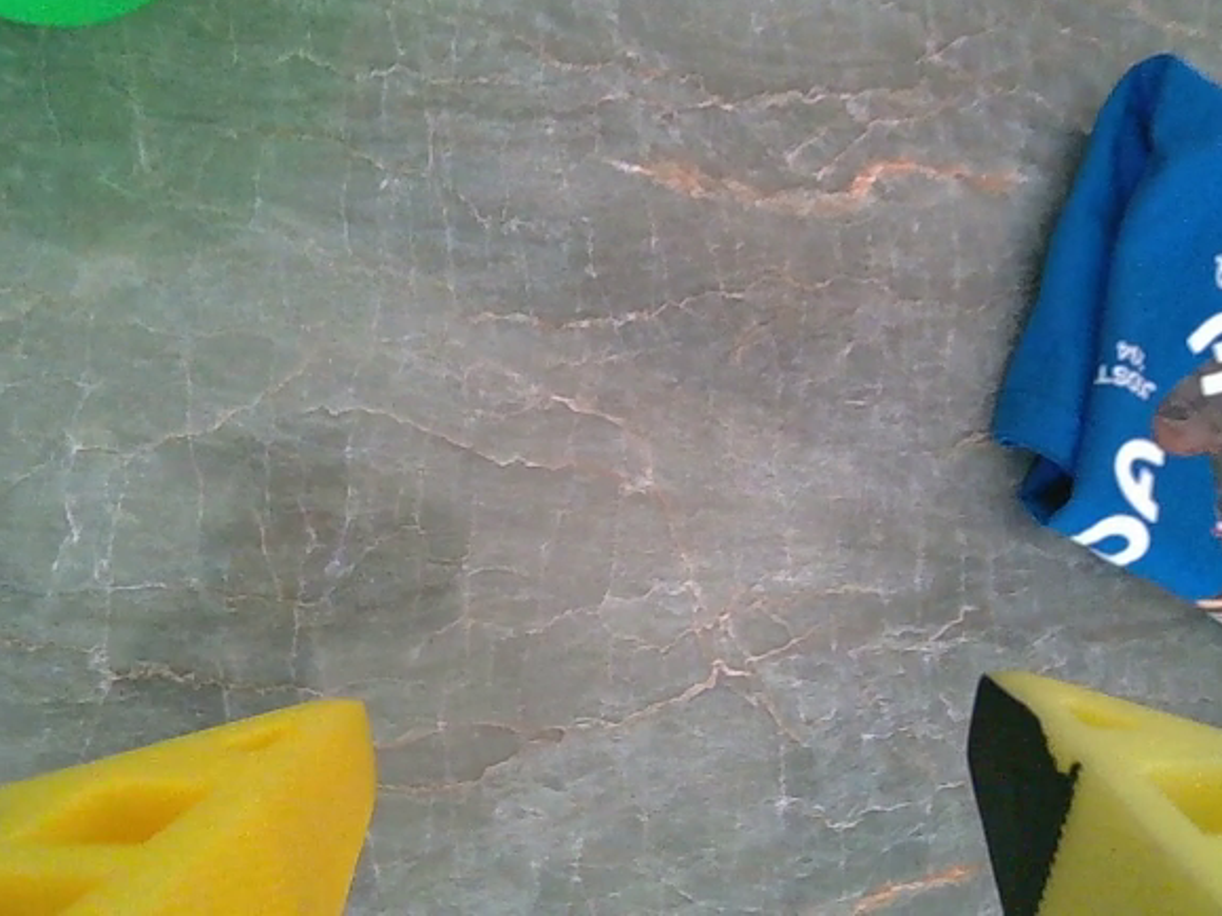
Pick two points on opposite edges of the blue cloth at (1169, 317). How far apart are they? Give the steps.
True size ≈ 21.5 cm
Endpoints: (1169, 55), (1169, 587)
Size in the image = 587 − 55 = 532 px
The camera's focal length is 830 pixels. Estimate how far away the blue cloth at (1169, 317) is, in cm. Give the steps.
Distance = focal length × true size / size in the image = 830 × 21.5 / 532 = 33.5 cm
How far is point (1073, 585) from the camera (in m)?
0.338
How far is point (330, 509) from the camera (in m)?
0.227
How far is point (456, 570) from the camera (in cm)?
24.0
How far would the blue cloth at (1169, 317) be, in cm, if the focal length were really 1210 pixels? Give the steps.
Distance = focal length × true size / size in the image = 1210 × 21.5 / 532 = 48.9 cm
